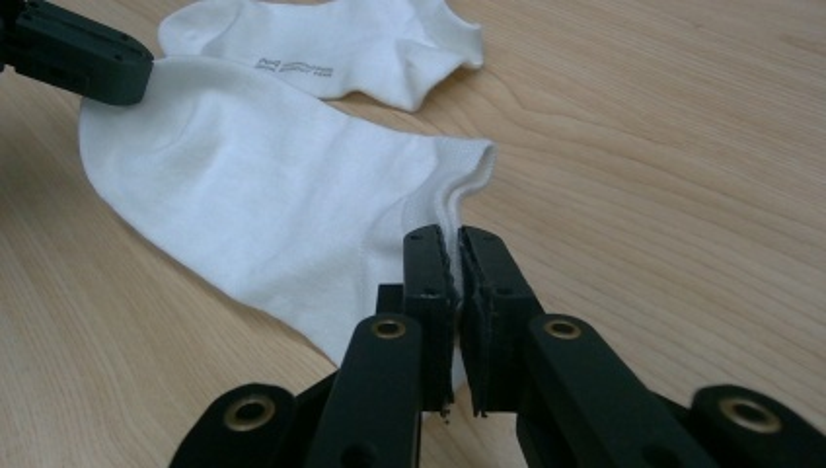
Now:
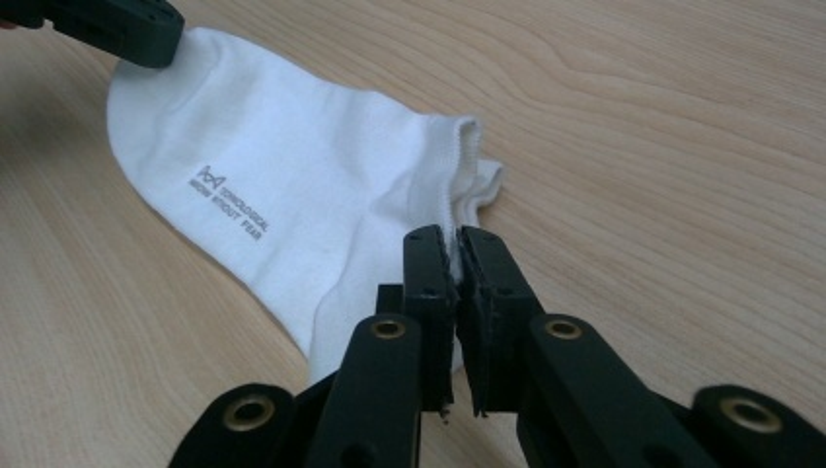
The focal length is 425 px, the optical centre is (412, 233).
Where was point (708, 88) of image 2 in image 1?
[650, 129]
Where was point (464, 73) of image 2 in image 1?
[425, 112]
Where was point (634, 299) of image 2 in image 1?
hidden
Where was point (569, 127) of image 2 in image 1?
[520, 167]
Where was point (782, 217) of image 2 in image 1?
[710, 255]
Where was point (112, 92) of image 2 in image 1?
[81, 131]
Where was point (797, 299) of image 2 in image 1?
[720, 334]
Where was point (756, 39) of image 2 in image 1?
[695, 82]
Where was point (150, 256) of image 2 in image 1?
[120, 293]
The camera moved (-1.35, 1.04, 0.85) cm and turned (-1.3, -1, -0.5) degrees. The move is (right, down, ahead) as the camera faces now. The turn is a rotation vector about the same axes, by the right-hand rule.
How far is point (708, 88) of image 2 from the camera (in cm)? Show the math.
Match in image 1: (650, 129)
Lens distortion: small
Without the rotation = (650, 129) rotated by (1.3, 1, 0.5) degrees = (662, 120)
Shift in x = 662 - 708 = -46 px
Pixels from centre = 662 - 412 = 250 px
Depth = (focal length * move right - pixels from centre * move ahead) / shift = (425 * (-1.35) - 250 * 0.85) / (-46) = (-573.75 - 212.5) / (-46) = -786.25 / (-46) = 17.1 cm
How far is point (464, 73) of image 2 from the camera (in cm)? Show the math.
Match in image 1: (425, 112)
Lens distortion: small
Without the rotation = (425, 112) rotated by (1.3, 1, 0.5) degrees = (434, 102)
Shift in x = 434 - 464 = -30 px
Pixels from centre = 434 - 412 = 22 px
Depth = (focal length * move right - pixels from centre * move ahead) / shift = (425 * (-1.35) - 22 * 0.85) / (-30) = (-573.75 - 18.7) / (-30) = -592.45 / (-30) = 19.7 cm
